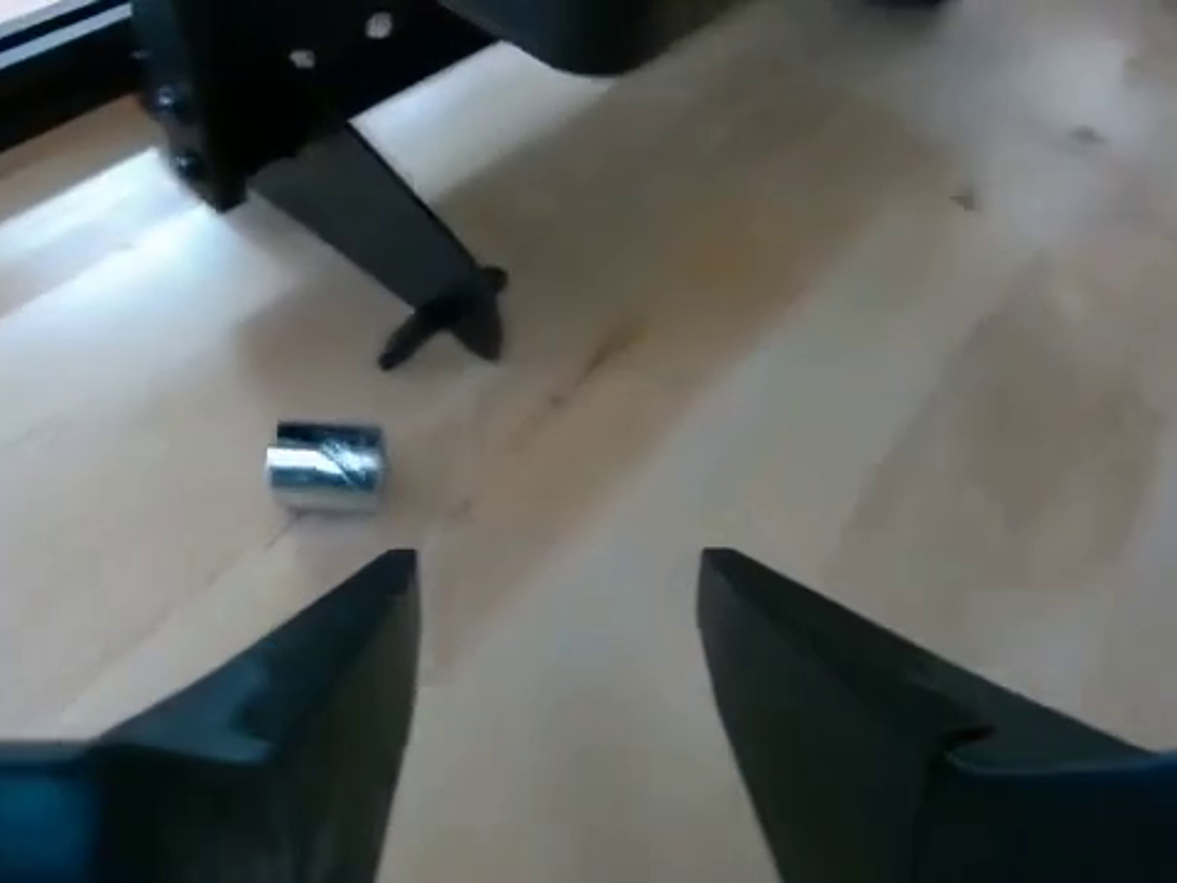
Q1. what depth is the small silver socket at
[cm]
A1. about 14.8 cm

Q2. How wide must the gripper open to fit around the small silver socket (cm)?
A2. about 2.2 cm

